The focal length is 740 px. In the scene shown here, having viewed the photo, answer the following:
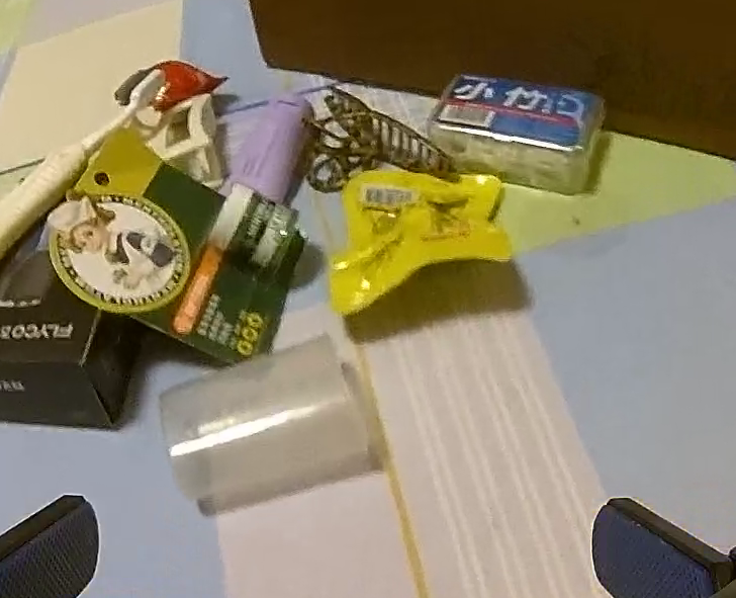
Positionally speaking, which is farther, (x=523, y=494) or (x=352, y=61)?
(x=352, y=61)

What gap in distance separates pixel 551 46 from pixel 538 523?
24.6 cm

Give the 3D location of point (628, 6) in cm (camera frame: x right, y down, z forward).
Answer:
(12.9, -14.4, 33.7)

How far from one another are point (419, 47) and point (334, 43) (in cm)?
5.5

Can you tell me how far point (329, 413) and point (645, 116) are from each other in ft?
0.796

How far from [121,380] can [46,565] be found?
22.0 cm

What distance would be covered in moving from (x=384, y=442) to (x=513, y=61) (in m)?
0.225

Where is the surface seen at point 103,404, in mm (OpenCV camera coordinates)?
(-109, 43, 297)

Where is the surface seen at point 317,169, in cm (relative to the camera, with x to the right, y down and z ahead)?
(-2.7, -7.0, 40.6)

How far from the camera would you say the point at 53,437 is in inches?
12.15

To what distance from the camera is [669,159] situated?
0.381 m

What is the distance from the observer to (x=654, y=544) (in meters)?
0.107

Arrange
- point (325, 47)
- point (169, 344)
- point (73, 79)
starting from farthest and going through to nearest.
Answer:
point (73, 79) > point (325, 47) > point (169, 344)

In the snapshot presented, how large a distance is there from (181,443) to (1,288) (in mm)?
118

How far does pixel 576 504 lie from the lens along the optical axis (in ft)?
0.865

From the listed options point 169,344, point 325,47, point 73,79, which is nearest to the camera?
point 169,344

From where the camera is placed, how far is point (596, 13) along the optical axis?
34.9cm

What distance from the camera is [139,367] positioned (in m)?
0.329

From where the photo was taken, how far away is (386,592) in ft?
0.822

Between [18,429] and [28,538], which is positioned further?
[18,429]

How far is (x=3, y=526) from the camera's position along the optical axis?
282mm

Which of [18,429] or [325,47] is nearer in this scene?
[18,429]

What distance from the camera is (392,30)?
16.23 inches
